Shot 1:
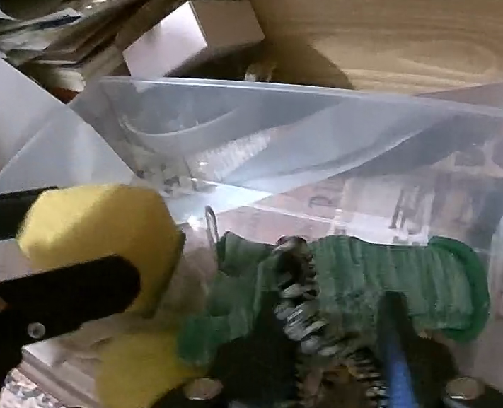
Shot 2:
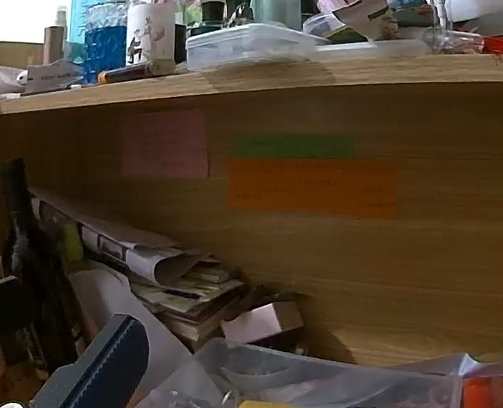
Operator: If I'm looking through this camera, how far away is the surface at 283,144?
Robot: The range from the camera to the surface at 283,144 is 0.495m.
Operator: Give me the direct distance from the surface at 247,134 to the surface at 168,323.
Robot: The surface at 247,134 and the surface at 168,323 are 0.236m apart.
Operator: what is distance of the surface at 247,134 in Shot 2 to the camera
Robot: The estimated depth of the surface at 247,134 in Shot 2 from the camera is 0.514m.
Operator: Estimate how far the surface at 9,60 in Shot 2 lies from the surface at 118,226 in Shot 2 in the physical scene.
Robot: Measured in 3D, the distance from the surface at 118,226 in Shot 2 to the surface at 9,60 in Shot 2 is 0.265m.
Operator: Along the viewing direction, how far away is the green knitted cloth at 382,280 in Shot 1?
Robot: The picture puts the green knitted cloth at 382,280 in Shot 1 at a depth of 0.148m.
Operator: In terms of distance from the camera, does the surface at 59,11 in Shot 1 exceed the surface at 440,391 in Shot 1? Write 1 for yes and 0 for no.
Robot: 1
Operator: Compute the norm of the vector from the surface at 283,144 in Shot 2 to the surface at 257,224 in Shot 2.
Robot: As the crow flies, the surface at 283,144 in Shot 2 to the surface at 257,224 in Shot 2 is 0.104m.
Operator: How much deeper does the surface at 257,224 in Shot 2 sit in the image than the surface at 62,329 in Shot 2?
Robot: Along the optical axis, the surface at 257,224 in Shot 2 is offset behind the surface at 62,329 in Shot 2 by 0.096m.
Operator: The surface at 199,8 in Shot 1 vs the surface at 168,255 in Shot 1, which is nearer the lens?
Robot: From the camera's viewpoint, the closer of the surface at 199,8 in Shot 1 and the surface at 168,255 in Shot 1 is the surface at 168,255 in Shot 1.
